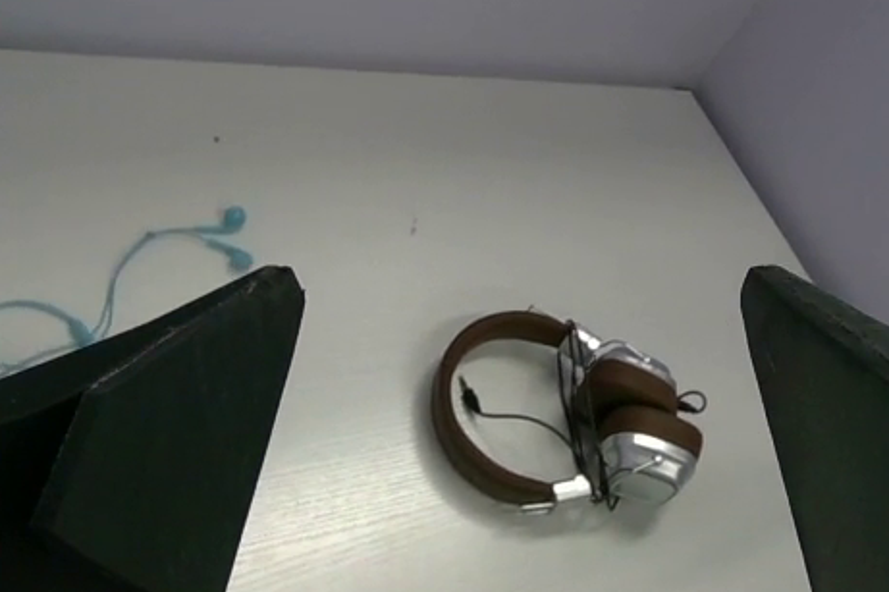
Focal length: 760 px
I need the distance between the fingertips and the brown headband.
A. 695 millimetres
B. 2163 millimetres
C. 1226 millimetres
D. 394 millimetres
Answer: D
